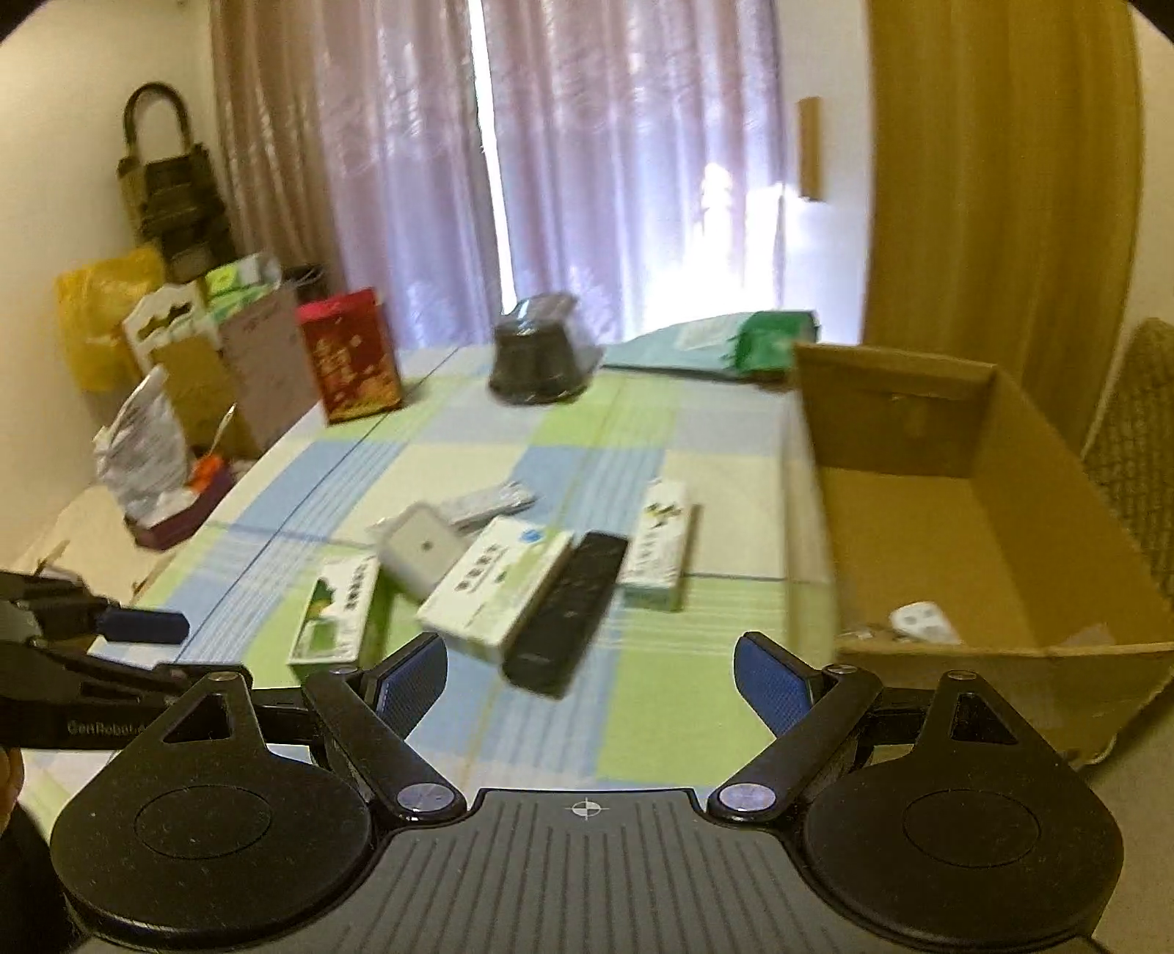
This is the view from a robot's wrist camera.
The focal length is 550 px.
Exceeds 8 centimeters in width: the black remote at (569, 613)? No
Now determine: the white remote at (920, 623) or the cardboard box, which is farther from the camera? cardboard box
